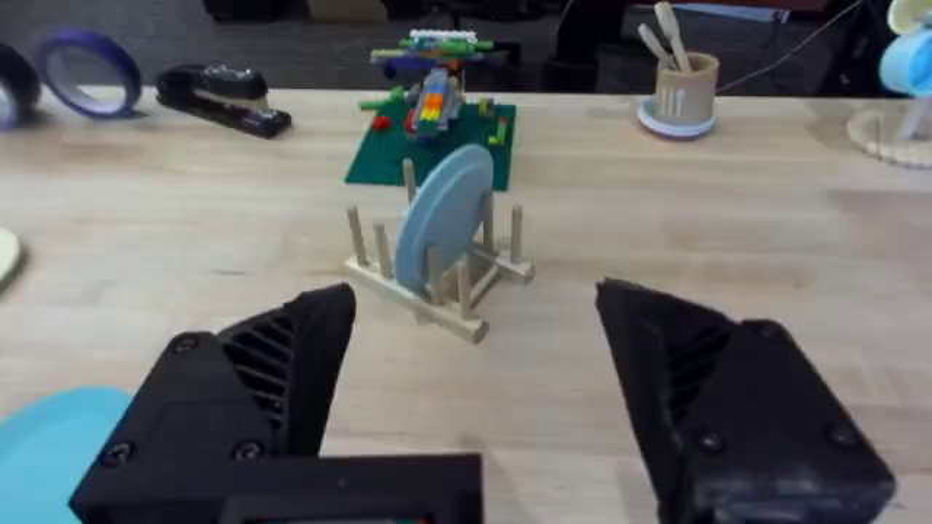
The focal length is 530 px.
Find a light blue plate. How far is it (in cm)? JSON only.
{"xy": [441, 220], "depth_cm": 35.2}
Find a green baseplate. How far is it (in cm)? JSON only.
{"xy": [386, 147], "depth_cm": 56.4}
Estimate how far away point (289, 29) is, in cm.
303.3
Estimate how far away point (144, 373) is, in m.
0.375
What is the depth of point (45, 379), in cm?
37.3
